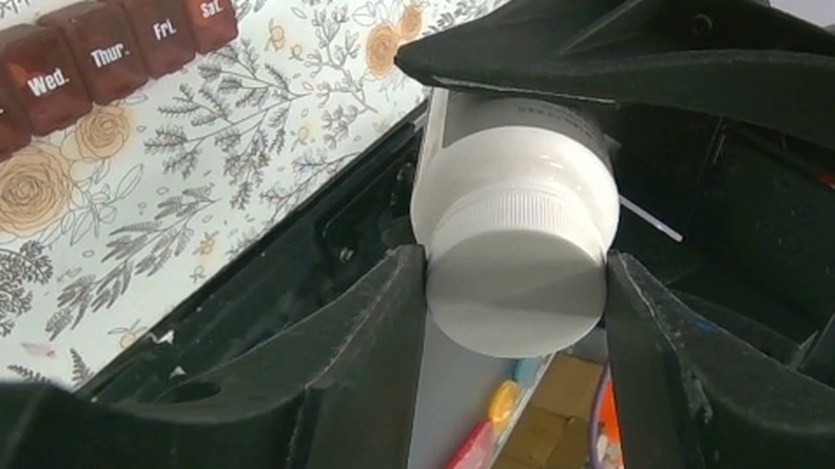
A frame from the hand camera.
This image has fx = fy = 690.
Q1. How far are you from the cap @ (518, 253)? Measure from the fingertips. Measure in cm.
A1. 1.4

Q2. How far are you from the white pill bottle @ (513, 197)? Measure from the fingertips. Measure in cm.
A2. 1.8

